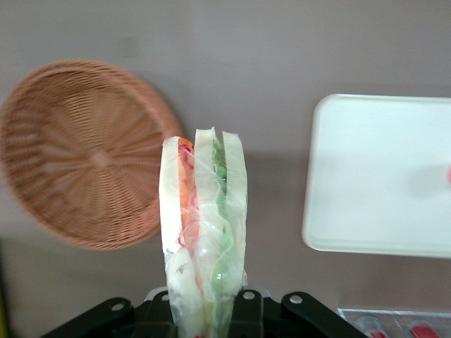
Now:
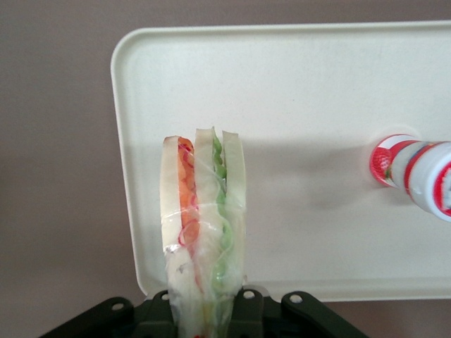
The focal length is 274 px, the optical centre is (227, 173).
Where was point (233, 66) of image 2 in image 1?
[378, 113]
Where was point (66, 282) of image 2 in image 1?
[250, 232]
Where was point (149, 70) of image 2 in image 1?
[330, 112]
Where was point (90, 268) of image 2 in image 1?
[267, 224]
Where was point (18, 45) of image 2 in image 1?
[259, 93]
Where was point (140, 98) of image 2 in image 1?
[322, 127]
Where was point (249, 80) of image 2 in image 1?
[385, 121]
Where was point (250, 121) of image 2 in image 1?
[382, 143]
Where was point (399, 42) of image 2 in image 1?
out of view
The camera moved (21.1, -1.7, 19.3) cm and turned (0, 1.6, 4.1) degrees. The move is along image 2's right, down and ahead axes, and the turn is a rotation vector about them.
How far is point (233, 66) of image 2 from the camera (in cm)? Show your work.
Same point in image 1: (378, 113)
Lens distortion: small
With the camera's turn undone = (378, 113) rotated by (0, -1.6, -4.1) degrees = (364, 104)
Disparity in x = 364 - 233 = 131 px
Pixels from centre = 364 - 227 = 137 px
Depth = (focal length * move right - pixels from centre * move ahead) / disparity = (274 * 21.1 - 137 * 19.3) / 131 = (5781.4 - 2644.1) / 131 = 3137.3 / 131 = 23.9 cm
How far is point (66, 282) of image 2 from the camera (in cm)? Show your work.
Same point in image 1: (250, 232)
Lens distortion: small
With the camera's turn undone = (250, 232) rotated by (0, -1.6, -4.1) degrees = (246, 230)
Disparity in x = 246 - 66 = 180 px
Pixels from centre = 246 - 227 = 19 px
Depth = (focal length * move right - pixels from centre * move ahead) / disparity = (274 * 21.1 - 19 * 19.3) / 180 = (5781.4 - 366.7) / 180 = 5414.7 / 180 = 30.1 cm
